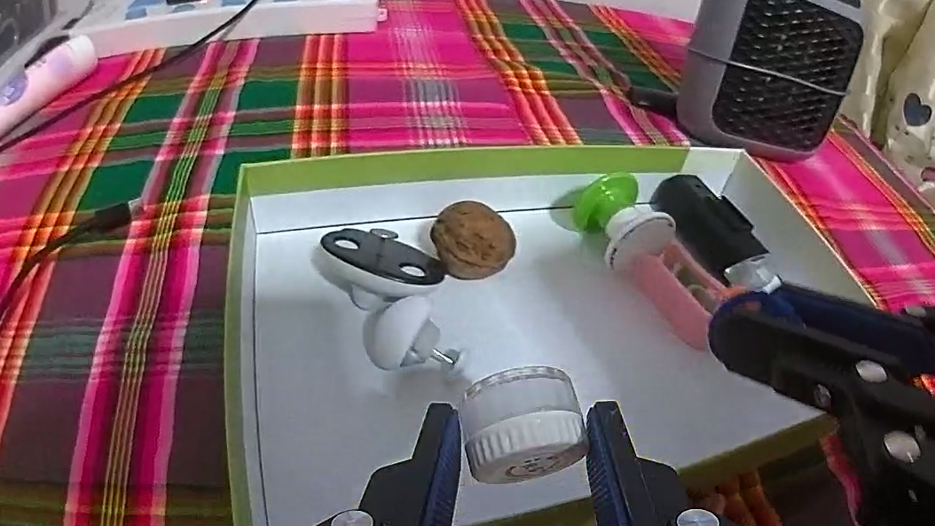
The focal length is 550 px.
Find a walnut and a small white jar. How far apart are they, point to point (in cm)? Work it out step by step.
Walnut: pixel (474, 241), depth: about 19.6 cm
Small white jar: pixel (522, 419), depth: about 10.8 cm
Gap in the image plane: about 4.5 cm
Depth gap = 19.6 - 10.8 = 8.8 cm
Distance = sqrt(gap in the image plane^2 + depth gap^2) = sqrt(4.5^2 + 8.8^2) = 9.9 cm
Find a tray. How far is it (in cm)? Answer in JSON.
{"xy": [239, 297], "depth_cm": 15.7}
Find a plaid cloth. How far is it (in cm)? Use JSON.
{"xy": [79, 388], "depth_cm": 14.3}
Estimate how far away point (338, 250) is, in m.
0.179
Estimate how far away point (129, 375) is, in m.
0.152
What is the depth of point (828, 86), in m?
0.293
